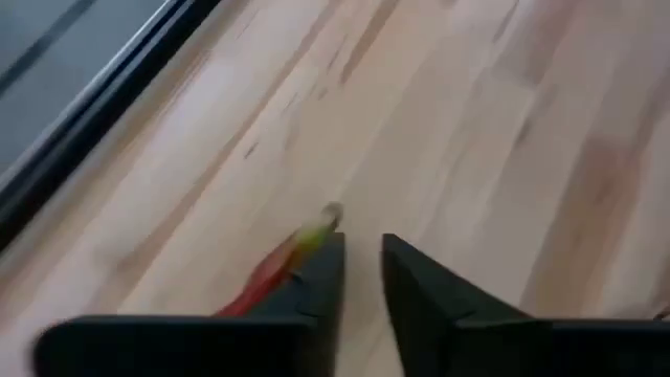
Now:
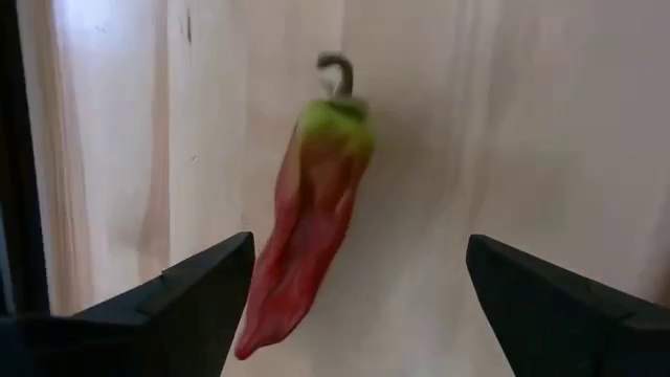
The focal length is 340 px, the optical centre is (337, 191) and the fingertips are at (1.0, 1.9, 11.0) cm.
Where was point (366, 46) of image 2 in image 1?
[360, 197]
